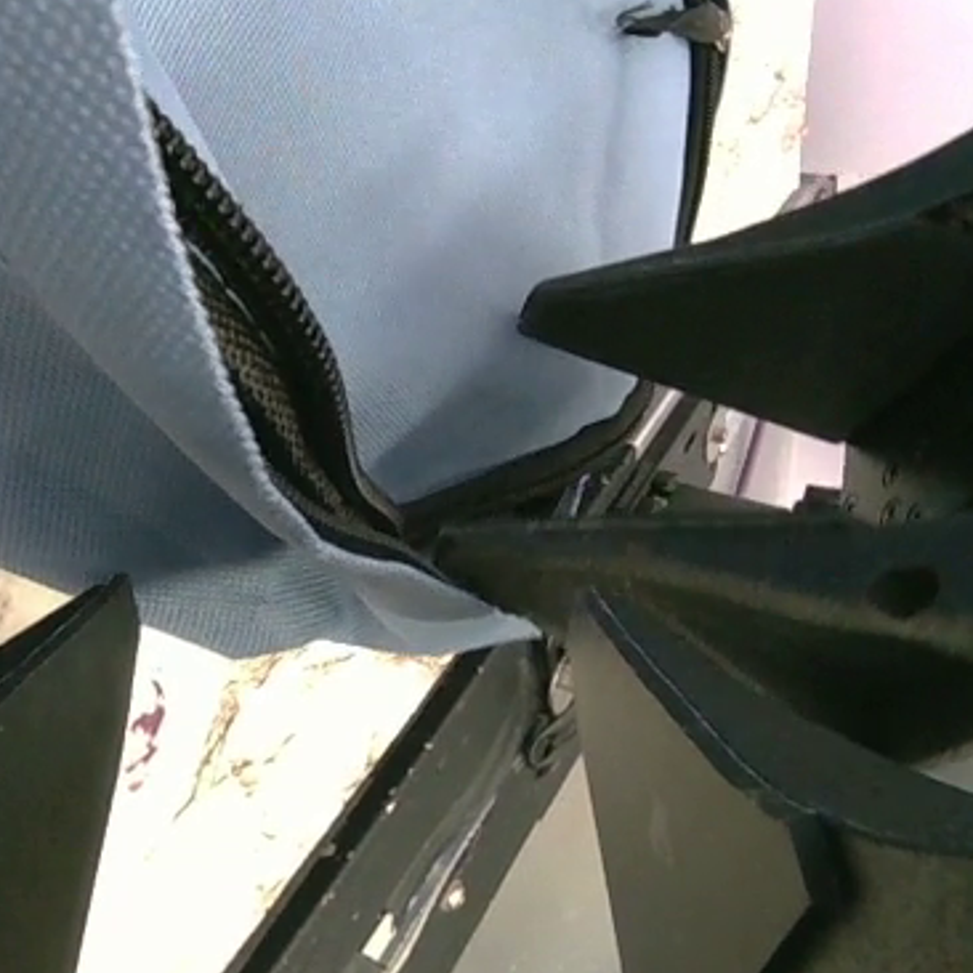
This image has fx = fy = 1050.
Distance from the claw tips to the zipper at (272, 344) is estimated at 4.0 cm.
